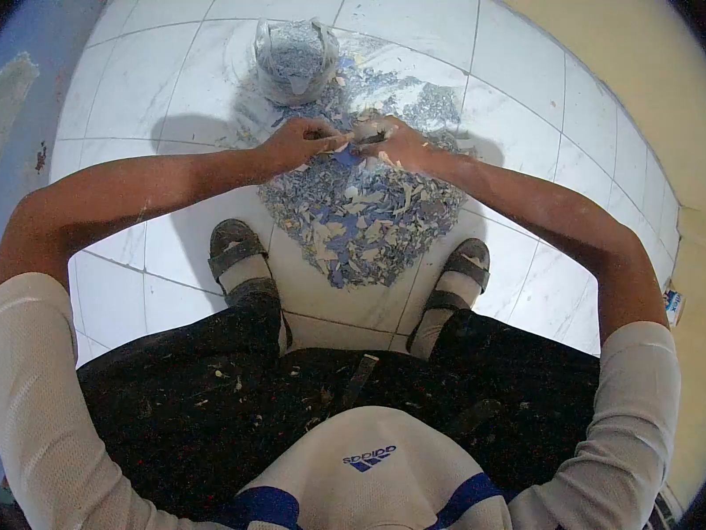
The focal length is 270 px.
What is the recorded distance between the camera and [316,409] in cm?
27.8

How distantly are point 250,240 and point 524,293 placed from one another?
2.115 feet

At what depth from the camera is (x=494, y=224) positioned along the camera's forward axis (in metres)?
0.53

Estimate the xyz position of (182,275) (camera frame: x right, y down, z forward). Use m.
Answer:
(-0.360, 0.022, 0.492)

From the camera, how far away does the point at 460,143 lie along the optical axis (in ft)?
1.54

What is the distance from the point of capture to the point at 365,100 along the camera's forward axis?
43.5 cm

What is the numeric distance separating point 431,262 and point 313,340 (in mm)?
292

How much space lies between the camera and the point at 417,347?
0.53 meters

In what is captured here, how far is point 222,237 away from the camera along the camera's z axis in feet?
1.52

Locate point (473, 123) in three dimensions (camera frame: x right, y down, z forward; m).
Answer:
(0.249, -0.289, 0.461)

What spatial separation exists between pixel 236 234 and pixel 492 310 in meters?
0.59

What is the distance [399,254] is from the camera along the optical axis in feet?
1.68

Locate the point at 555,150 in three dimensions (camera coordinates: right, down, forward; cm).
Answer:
(49.5, -27.8, 48.1)

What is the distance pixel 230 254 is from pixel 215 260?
0.133ft

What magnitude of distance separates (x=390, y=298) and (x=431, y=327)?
105 mm

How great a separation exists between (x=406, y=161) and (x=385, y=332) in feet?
1.22

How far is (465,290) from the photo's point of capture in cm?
52.0

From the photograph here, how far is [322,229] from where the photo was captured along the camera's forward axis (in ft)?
1.58
